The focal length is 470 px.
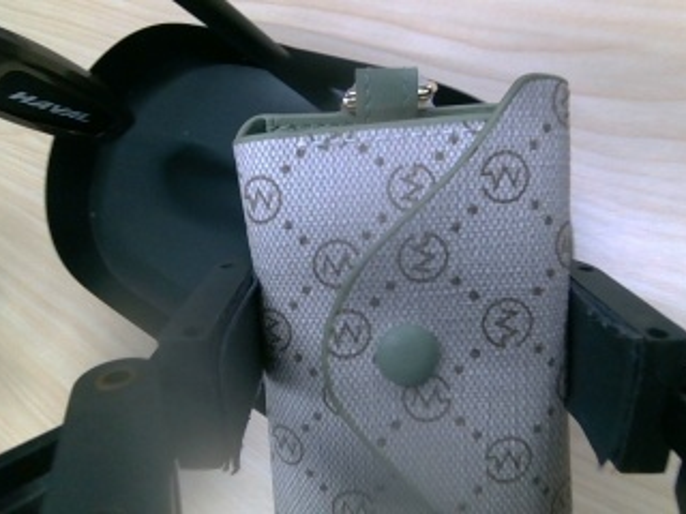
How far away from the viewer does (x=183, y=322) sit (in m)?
0.07

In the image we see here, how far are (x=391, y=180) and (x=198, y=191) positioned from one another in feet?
0.69

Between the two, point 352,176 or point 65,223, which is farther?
point 65,223

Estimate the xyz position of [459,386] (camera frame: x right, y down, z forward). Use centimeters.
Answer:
(2.0, 2.2, 7.9)

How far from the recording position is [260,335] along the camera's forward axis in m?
0.09

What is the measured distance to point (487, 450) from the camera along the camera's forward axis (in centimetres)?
8.0

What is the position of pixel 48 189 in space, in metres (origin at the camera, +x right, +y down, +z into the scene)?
(-0.174, -0.040, 0.280)

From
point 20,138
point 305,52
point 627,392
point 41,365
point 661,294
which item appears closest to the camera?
point 627,392

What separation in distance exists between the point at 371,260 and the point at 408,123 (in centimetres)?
2.3

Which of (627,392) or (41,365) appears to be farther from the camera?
(41,365)

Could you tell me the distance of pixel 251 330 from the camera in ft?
0.28

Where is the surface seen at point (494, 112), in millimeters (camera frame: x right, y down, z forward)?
(24, -23, 73)

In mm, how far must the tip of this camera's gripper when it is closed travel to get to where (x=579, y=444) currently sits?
114

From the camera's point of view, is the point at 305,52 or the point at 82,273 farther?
the point at 82,273

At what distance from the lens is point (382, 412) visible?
0.266 ft

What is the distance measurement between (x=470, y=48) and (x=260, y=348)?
17.9 cm

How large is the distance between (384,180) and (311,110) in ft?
0.57

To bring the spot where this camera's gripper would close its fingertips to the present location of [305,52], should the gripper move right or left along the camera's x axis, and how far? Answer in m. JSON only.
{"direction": "left", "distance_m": 0.030}

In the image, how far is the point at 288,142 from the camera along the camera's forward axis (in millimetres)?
78

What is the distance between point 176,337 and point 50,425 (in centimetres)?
28.9

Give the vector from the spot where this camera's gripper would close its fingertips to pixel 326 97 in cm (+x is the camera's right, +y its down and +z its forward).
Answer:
(-2.1, -8.7, 12.3)

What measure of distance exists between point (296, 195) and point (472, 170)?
2.9cm

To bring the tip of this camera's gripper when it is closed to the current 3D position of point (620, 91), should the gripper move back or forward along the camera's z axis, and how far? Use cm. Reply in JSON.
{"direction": "forward", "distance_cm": 6.7}

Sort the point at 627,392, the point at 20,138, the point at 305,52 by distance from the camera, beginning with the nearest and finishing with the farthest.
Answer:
the point at 627,392 → the point at 305,52 → the point at 20,138

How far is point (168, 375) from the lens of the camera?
0.225ft

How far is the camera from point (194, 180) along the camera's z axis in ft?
0.88

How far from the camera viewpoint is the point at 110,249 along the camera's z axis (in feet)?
0.96
